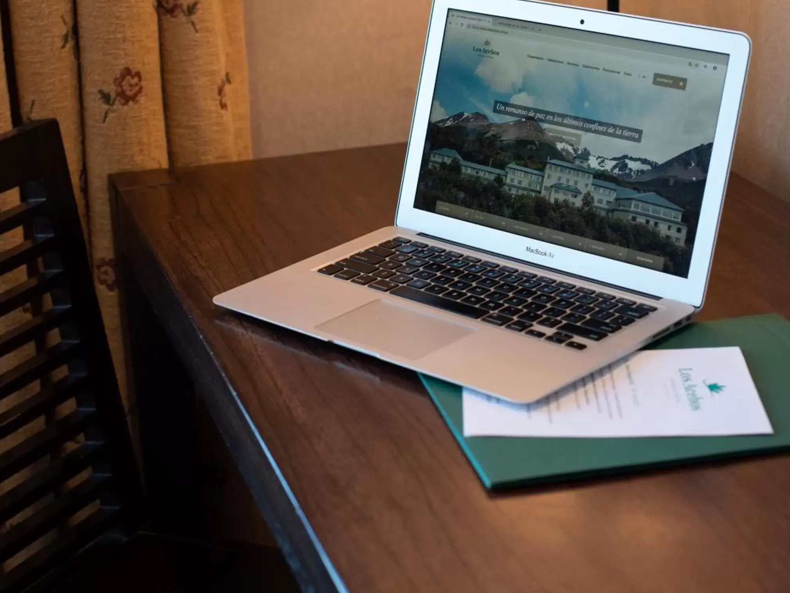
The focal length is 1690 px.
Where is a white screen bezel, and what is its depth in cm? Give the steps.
Position in the image: (559, 252)
Opposite edges: (416, 92), (725, 183)
Apparent size = √((725 - 416)² + (183 - 92)²) = 322 px
Actual size ≈ 28.0 cm
Distance = focal length × actual size / apparent size = 1690 × 28.0 / 322 = 147.0 cm
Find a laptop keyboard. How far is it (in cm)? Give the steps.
Position in the image: (489, 292)
Opposite edges: (318, 269), (646, 316)
Apparent size = √((646 - 318)² + (316 - 269)²) = 331 px
Actual size ≈ 28.5 cm
Distance = focal length × actual size / apparent size = 1690 × 28.5 / 331 = 145.5 cm
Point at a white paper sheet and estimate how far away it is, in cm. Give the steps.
Position in the image: (635, 401)
Opposite edges: (462, 417), (754, 389)
Apparent size = √((754 - 462)² + (417 - 389)²) = 293 px
Actual size ≈ 22.5 cm
Distance = focal length × actual size / apparent size = 1690 × 22.5 / 293 = 129.8 cm
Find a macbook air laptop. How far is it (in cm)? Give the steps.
Position in the image: (533, 199)
Opposite edges: (348, 346), (732, 32)
Apparent size = √((732 - 348)² + (346 - 32)²) = 496 px
Actual size ≈ 43.2 cm
Distance = focal length × actual size / apparent size = 1690 × 43.2 / 496 = 147.2 cm
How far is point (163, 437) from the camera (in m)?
1.856
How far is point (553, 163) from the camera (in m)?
1.503
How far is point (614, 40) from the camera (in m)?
1.479
